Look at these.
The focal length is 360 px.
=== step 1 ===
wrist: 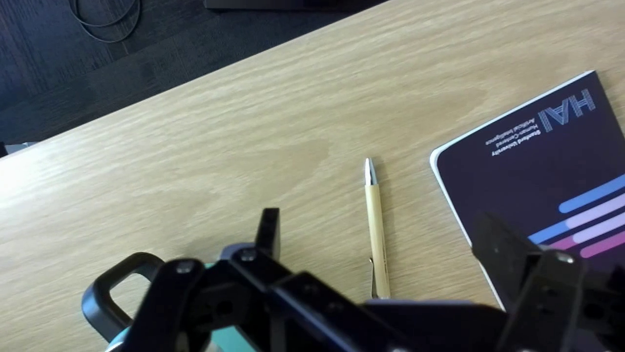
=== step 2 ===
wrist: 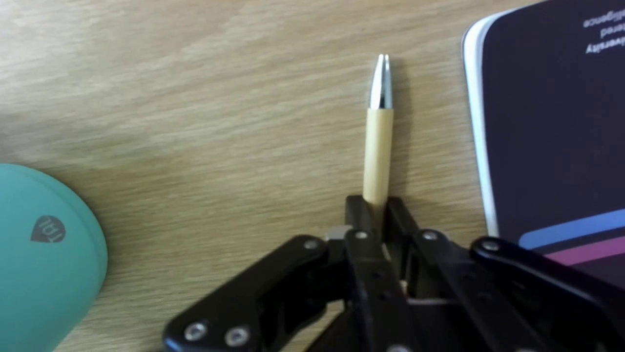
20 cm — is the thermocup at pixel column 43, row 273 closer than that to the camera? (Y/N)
Y
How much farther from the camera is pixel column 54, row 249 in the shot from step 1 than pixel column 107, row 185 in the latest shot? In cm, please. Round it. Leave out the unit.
15
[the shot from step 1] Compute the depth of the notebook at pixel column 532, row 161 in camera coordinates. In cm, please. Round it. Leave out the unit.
27
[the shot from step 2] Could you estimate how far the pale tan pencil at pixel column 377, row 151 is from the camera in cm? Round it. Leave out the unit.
15
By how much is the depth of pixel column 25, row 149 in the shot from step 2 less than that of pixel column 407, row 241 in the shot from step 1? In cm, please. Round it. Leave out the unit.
13
